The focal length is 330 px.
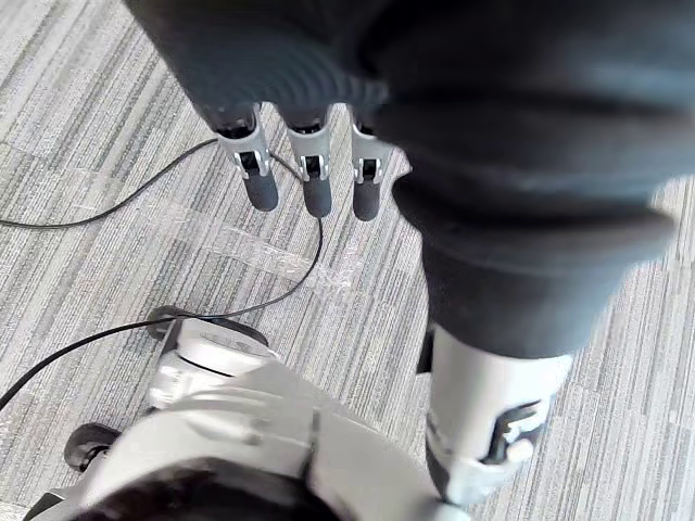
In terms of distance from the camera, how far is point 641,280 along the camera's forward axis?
37.99 inches

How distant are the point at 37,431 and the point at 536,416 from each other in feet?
2.268

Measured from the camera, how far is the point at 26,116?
490 mm

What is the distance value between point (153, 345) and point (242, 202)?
0.909 ft

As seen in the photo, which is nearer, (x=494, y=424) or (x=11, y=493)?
(x=494, y=424)

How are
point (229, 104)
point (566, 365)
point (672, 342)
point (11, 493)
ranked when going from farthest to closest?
point (672, 342) > point (11, 493) > point (566, 365) > point (229, 104)

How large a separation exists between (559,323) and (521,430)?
0.206 feet

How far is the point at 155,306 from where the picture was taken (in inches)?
21.03

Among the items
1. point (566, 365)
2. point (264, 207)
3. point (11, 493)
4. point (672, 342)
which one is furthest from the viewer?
point (672, 342)

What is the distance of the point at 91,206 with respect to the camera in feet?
1.683

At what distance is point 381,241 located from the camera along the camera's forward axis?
66.8 centimetres

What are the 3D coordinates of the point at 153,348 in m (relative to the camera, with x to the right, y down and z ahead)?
(-0.329, 0.128, 0.532)

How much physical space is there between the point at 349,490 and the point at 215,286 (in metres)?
0.488

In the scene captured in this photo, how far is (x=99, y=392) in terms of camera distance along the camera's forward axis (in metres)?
0.512

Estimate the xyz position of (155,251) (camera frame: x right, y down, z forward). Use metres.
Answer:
(-0.327, -0.030, 0.535)

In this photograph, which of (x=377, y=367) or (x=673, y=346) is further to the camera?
(x=673, y=346)

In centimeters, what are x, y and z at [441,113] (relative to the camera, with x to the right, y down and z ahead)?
(1.2, -2.2, 4.6)

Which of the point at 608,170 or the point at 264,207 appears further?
the point at 264,207

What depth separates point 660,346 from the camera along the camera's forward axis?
98.3cm

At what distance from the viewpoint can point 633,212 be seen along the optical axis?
0.045 metres

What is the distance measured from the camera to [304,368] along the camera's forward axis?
1.979 feet

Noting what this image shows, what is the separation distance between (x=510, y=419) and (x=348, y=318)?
54.3 cm

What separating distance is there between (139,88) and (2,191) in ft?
0.832
